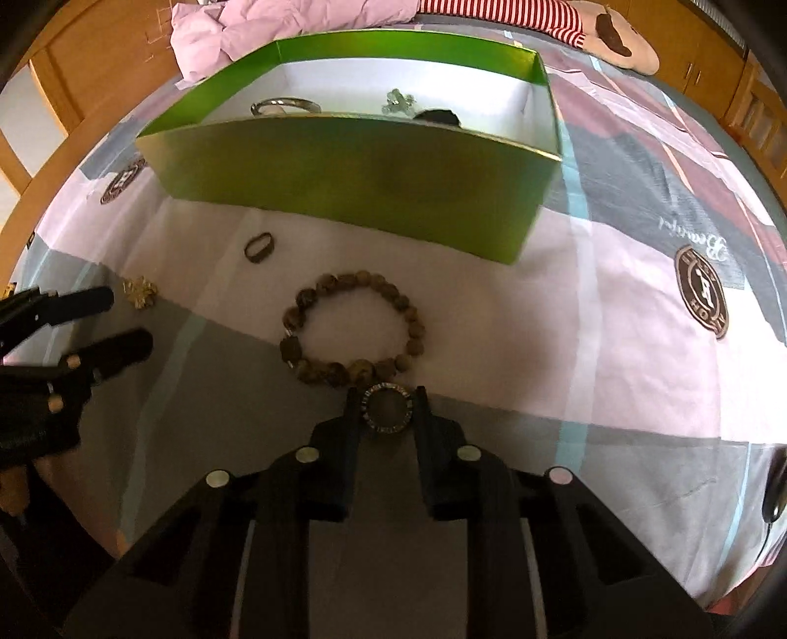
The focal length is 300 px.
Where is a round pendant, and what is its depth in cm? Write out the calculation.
Position in the image: (386, 409)
Edges: (387, 382), (387, 434)
Apparent size = 434 - 382 = 52 px
Physical size ≈ 2.2 cm
Depth = focal length × physical size / apparent size = 300 × 2.2 / 52 = 12.7 cm
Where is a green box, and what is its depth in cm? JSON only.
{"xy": [344, 172], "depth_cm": 13.1}
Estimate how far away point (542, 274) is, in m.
0.15
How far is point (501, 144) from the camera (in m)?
0.09
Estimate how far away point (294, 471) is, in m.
0.07
